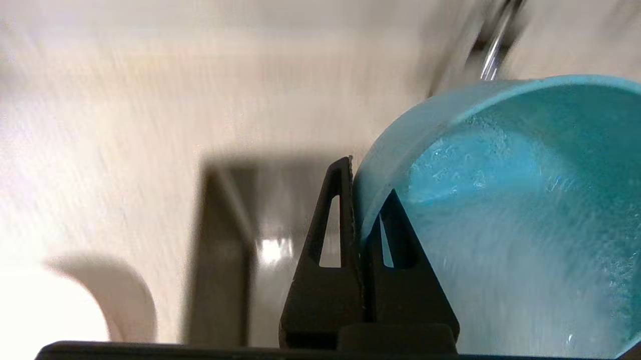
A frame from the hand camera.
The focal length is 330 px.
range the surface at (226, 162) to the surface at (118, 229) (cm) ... 10
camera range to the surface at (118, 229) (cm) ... 26
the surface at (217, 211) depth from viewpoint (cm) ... 31
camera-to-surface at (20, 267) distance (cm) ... 24
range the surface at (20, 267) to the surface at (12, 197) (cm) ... 6
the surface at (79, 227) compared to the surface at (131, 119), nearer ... surface at (79, 227)
